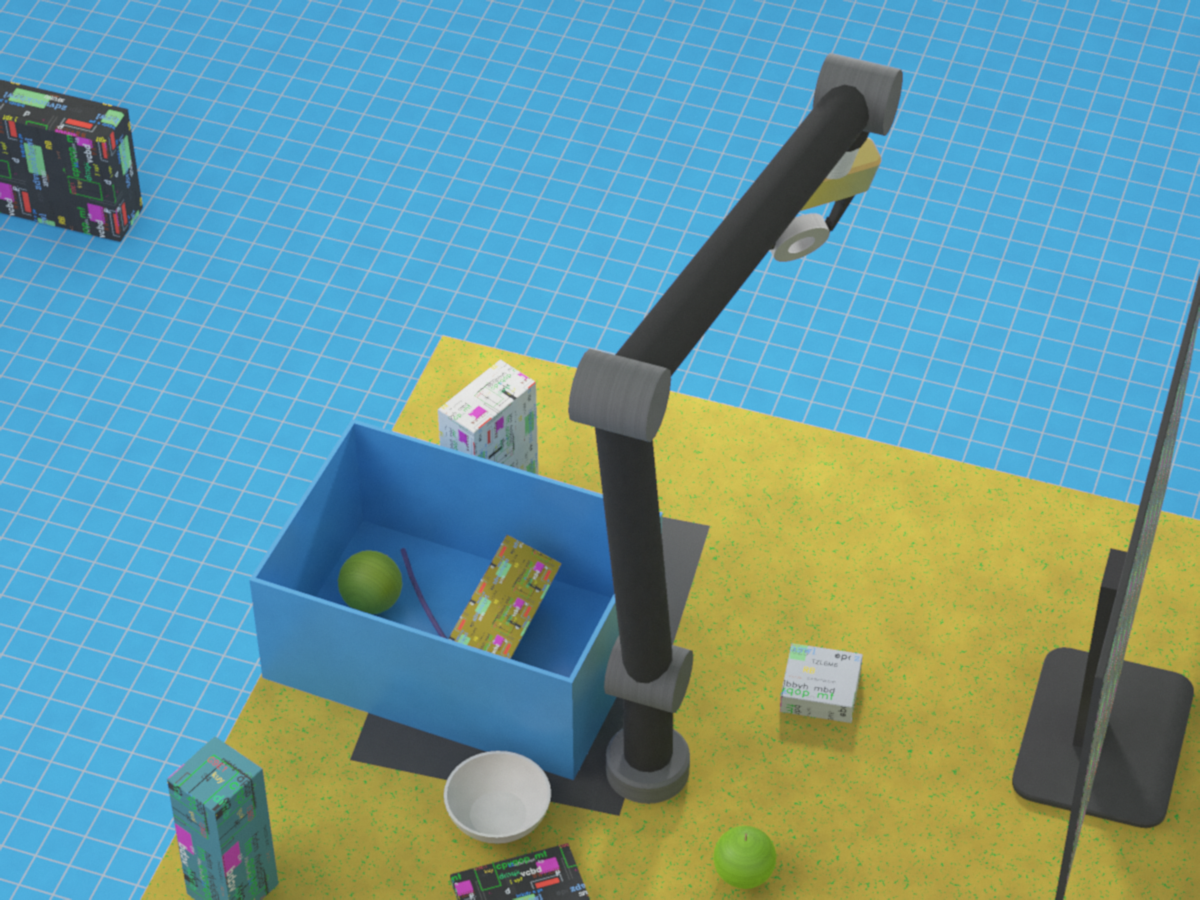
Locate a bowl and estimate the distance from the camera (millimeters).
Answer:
(497, 796), 3376 millimeters

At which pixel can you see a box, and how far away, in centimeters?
(821, 683), 345.0 centimeters

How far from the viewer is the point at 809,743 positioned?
134.99 inches

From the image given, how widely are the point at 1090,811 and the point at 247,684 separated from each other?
1.558 m

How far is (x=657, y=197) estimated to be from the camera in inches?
205.46

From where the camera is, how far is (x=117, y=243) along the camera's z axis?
514.7 cm

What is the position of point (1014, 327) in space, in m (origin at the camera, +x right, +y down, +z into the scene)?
(0.669, -0.198, 5.004)

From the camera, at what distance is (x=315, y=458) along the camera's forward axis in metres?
4.814

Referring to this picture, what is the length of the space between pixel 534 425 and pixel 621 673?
0.476 metres

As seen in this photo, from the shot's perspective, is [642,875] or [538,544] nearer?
[642,875]

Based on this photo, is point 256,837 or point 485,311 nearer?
point 256,837

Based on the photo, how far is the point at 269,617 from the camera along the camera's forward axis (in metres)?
3.405

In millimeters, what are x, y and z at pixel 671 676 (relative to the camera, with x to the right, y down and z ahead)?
(75, 236, 3234)

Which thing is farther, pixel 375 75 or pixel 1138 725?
pixel 375 75

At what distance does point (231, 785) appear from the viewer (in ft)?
10.301

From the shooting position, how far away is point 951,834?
3344mm

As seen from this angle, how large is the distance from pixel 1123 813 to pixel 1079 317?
5.868 feet

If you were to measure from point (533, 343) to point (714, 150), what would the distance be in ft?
1.817

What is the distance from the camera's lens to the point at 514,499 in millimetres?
3512
